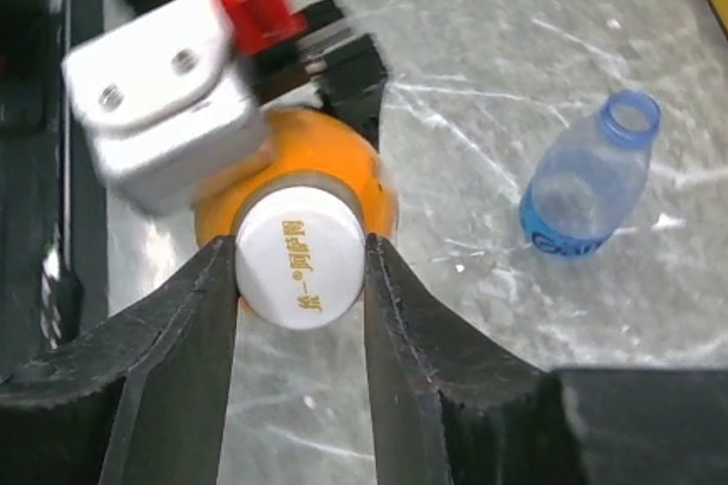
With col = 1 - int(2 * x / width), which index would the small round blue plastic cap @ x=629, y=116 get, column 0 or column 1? column 0
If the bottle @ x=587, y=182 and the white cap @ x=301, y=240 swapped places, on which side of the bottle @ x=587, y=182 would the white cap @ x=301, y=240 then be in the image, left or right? right
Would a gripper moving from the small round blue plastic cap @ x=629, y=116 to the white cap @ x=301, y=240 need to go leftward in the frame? yes
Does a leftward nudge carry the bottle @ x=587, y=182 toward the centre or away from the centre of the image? toward the centre
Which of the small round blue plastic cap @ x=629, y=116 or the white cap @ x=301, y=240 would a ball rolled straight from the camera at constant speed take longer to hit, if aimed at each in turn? the small round blue plastic cap
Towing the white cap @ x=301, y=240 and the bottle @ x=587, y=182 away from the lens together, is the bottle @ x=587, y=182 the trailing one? no
